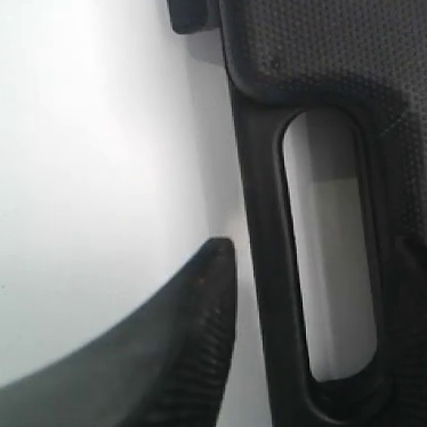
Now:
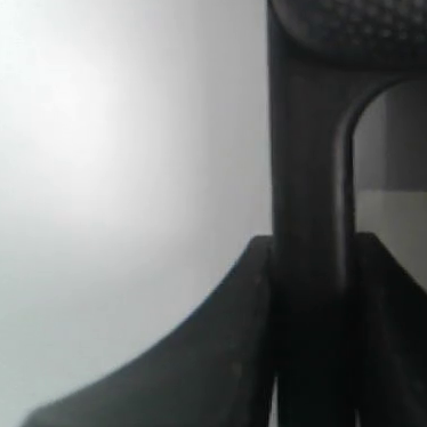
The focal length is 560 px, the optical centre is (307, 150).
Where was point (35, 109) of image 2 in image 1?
out of view
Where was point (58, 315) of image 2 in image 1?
out of view
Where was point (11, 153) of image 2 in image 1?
out of view
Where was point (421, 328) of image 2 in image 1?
on the gripper
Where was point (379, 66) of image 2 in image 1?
moved
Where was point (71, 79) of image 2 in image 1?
out of view
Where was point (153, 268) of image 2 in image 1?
out of view
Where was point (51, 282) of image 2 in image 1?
out of view
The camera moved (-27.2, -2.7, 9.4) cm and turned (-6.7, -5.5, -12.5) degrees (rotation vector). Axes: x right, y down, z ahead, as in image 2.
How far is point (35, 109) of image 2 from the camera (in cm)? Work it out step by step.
Same point in image 1: out of view, so can't triangulate
Depth by eye ≈ 13.1 cm
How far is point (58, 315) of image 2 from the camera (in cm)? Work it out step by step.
Same point in image 1: out of view, so can't triangulate
Depth by eye ≈ 13.9 cm
